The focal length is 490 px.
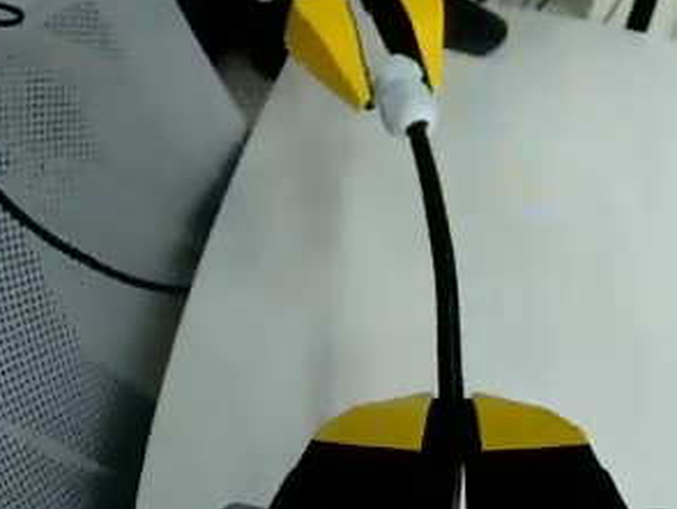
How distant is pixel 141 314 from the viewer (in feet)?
0.793

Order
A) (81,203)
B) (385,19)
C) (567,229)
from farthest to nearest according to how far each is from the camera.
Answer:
(567,229) > (81,203) > (385,19)

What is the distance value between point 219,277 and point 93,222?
73 millimetres

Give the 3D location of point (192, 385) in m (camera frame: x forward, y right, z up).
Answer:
(0.223, -0.071, -0.065)

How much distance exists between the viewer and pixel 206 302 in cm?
24.8

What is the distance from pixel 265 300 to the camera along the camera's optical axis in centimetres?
25.0

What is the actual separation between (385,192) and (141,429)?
7.69 inches

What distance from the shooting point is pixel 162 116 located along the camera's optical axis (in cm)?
26.3

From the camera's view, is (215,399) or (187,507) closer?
(187,507)

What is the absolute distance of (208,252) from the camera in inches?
10.50

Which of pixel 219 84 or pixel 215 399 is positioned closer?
pixel 215 399

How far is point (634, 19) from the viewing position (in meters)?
0.522

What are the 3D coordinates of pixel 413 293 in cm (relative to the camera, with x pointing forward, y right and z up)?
(25.1, 3.8, -2.1)

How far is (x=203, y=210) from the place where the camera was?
0.966ft

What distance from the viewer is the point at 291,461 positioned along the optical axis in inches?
8.03

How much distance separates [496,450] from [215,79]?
0.971 ft

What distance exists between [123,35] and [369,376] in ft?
0.717
